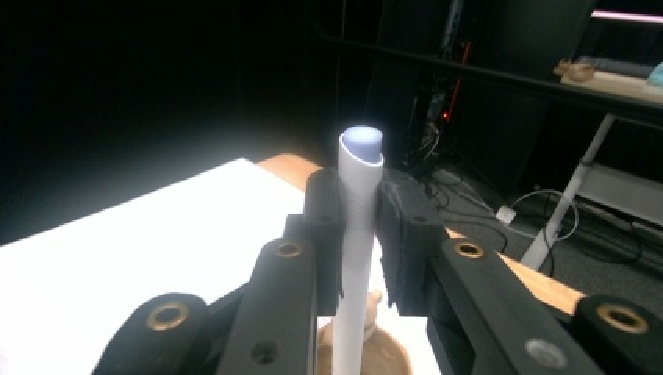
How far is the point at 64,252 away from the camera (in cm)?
35.4

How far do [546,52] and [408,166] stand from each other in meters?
0.776

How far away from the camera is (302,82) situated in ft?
4.325

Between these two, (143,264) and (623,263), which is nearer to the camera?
(143,264)

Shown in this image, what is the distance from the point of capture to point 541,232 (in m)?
1.544

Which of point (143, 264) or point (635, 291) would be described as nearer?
point (143, 264)

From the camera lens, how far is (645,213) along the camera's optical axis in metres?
1.289

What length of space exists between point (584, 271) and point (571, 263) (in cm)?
5.2

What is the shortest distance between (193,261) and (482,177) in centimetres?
172.9

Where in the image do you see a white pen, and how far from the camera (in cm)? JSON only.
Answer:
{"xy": [358, 235], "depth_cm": 10.7}

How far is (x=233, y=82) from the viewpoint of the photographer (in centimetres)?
113.4

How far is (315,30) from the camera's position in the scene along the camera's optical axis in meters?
1.227

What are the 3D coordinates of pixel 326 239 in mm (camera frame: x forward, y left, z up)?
(80, 1, -12)

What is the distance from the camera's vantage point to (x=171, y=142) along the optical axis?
1.028 meters

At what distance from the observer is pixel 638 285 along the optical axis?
1384 millimetres

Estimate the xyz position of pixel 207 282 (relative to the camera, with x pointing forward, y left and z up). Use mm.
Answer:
(333, 122, -93)

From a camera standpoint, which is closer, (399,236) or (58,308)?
(399,236)

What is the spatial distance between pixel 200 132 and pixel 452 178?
1425 millimetres
